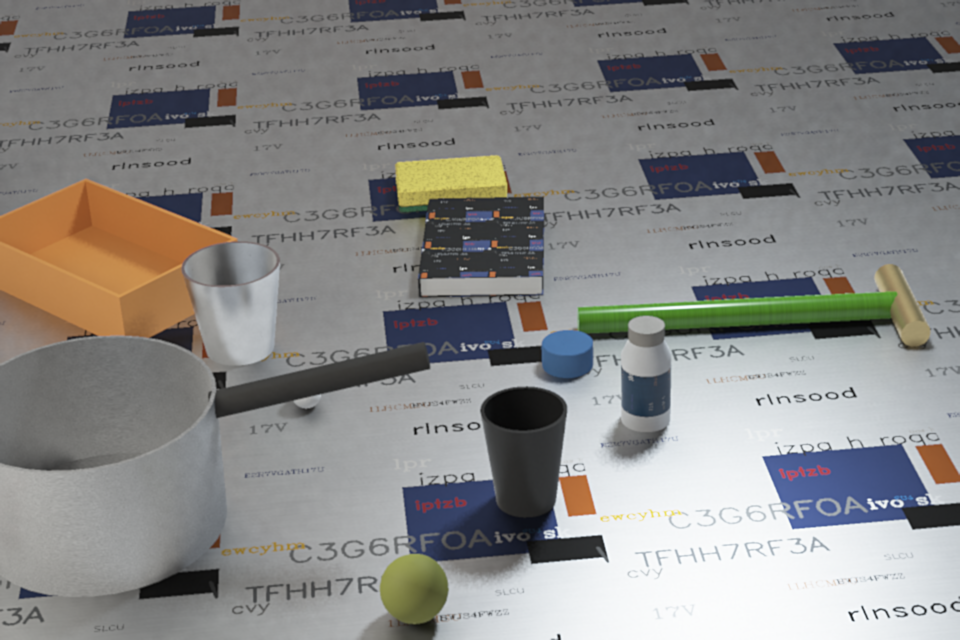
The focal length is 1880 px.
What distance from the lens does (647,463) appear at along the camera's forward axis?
154.9cm

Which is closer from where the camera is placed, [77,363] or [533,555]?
[533,555]

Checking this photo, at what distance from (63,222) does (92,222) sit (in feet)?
0.123

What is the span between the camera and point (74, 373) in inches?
60.76

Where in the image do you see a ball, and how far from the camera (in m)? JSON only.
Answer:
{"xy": [414, 588], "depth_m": 1.348}

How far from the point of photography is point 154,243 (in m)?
1.906

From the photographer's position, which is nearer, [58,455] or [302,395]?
[302,395]

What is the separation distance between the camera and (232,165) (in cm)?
209.6

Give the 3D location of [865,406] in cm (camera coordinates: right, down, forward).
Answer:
(33.1, 7.4, 161.3)

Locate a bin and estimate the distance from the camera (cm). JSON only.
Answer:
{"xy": [102, 255], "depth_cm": 190.9}

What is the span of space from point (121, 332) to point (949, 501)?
76.0cm

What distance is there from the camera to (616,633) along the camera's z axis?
1.360 metres

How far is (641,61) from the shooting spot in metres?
2.320

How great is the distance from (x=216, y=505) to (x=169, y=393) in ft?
0.402

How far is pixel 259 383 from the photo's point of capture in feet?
4.754

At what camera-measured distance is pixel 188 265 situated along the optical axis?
170.6 centimetres

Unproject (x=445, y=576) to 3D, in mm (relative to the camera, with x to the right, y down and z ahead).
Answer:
(-25, 187, 1369)

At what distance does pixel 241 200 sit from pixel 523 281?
378mm

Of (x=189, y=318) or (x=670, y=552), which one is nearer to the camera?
(x=670, y=552)
